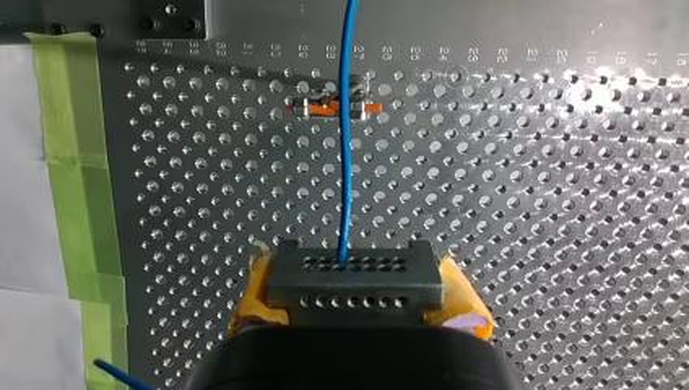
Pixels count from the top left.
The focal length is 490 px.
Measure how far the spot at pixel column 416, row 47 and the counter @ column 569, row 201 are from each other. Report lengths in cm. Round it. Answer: 16 centimeters.
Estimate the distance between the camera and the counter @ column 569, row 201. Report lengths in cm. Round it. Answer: 37 centimeters.
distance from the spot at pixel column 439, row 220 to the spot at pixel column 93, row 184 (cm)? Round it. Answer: 28 centimeters.
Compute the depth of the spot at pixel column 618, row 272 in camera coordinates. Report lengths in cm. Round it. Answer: 38 centimeters.
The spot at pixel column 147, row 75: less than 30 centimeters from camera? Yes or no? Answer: No.
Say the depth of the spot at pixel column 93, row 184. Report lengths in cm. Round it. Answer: 39 centimeters.
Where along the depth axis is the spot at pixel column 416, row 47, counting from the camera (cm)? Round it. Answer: 34 centimeters.
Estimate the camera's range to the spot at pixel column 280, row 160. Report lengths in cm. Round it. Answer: 37 centimeters.
